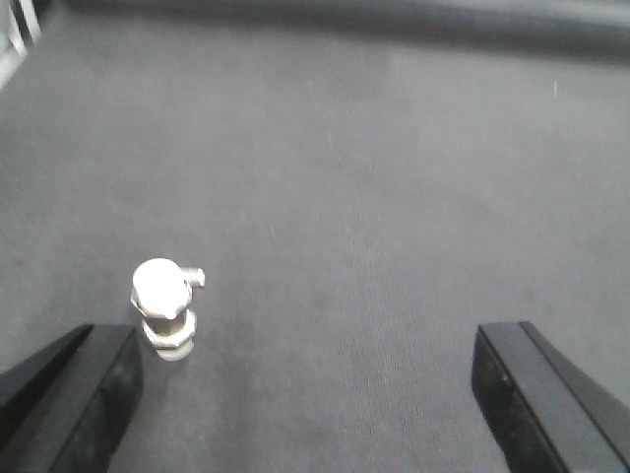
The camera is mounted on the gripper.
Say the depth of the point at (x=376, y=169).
24.0in
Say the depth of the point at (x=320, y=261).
19.8in
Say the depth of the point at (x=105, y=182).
21.3in
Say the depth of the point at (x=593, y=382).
3.7in
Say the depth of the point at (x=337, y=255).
20.1in
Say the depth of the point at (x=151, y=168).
22.3in
